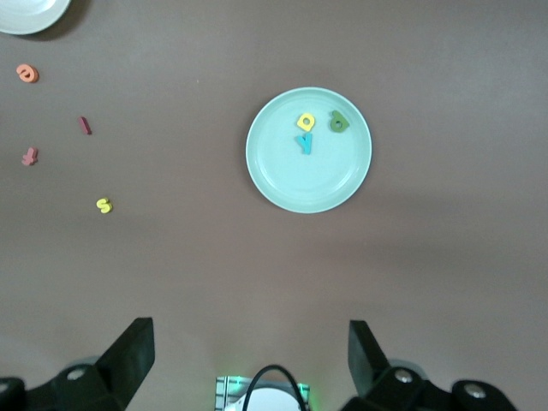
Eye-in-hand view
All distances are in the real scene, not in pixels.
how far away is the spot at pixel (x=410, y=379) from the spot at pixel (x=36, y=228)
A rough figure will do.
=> 694 mm
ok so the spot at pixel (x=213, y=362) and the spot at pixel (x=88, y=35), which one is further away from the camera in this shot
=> the spot at pixel (x=213, y=362)
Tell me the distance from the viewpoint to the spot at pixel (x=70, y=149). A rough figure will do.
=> 556 mm
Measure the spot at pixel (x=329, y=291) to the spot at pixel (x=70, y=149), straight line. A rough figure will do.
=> 522 mm
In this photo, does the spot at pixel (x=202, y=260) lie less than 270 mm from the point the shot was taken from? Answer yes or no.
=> no
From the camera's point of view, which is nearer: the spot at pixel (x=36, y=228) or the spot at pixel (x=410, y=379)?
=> the spot at pixel (x=410, y=379)
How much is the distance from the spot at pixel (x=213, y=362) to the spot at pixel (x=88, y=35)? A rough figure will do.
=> 633 mm
